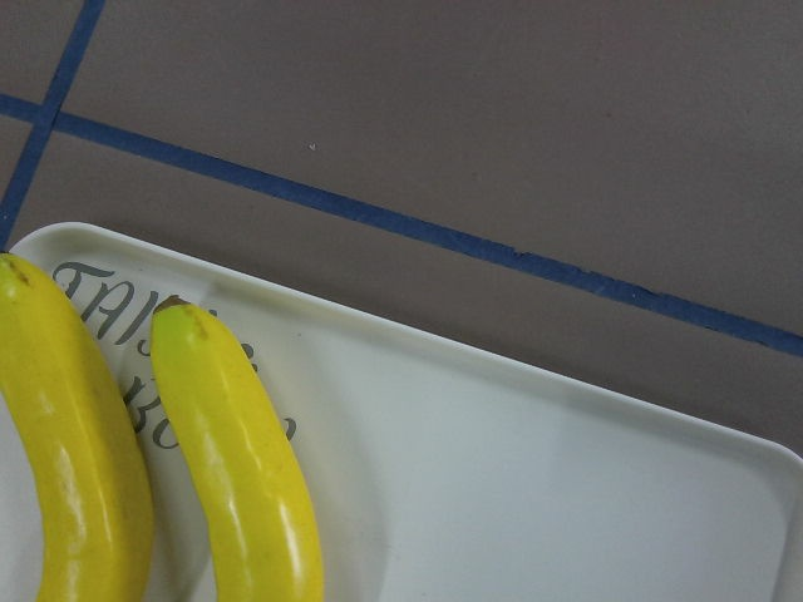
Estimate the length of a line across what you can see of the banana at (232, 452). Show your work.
Actual size ≈ 3.9 cm
Endpoints: (188, 465), (285, 437)
Size in the image = sqrt((285 - 188)^2 + (465 - 437)^2) = 101 px
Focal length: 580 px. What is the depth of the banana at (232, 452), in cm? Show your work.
Distance = focal length * actual size / size in the image = 580 * 3.9 / 101 = 22.4 cm
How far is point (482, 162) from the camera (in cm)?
28.0
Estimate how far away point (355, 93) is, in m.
0.285
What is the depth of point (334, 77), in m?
0.286
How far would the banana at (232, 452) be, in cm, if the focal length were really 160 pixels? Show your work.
Distance = focal length * actual size / size in the image = 160 * 3.9 / 101 = 6.2 cm
